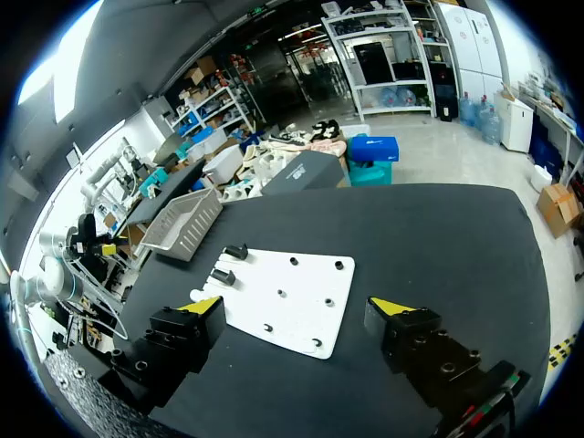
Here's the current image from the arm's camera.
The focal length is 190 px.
Q: How far from the camera would you say the board @ column 282, row 291 is, in mm?
A: The depth is 289 millimetres.
Q: How far from the camera would you say the surface at column 330, row 332 is, in mm?
A: The depth is 229 millimetres.
Q: How far from the camera would you say the surface at column 158, row 101 is, in mm?
A: The depth is 3255 millimetres.
Q: How far from the camera would you say the surface at column 191, row 245 is, in mm?
A: The depth is 493 millimetres.
Q: How far from the camera would you say the surface at column 300, row 184 is, in mm?
A: The depth is 752 millimetres.
Q: How far from the camera would you say the surface at column 235, row 301 is, in mm?
A: The depth is 324 millimetres.
